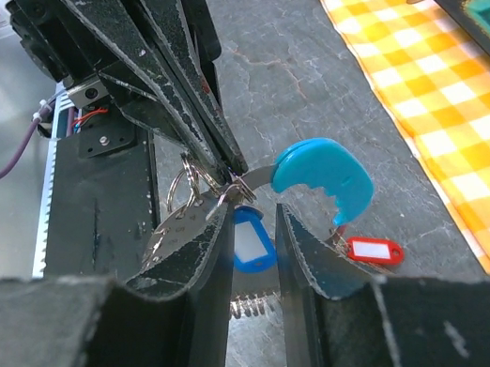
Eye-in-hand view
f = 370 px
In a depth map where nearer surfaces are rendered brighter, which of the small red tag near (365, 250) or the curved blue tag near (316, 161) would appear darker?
The small red tag.
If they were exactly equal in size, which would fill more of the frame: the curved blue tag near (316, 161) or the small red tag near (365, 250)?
The curved blue tag.
